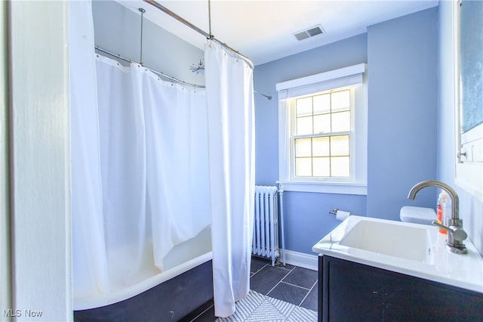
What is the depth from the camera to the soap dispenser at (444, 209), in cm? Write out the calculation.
Opposite edges: (443, 190), (443, 234)
Actual size parallel to the image plane ≈ 21.0 cm
Size in the image = 234 − 190 = 44 px
Focal length ≈ 220 px
Distance = focal length × actual size / size in the image = 220 × 21.0 / 44 = 105.0 cm
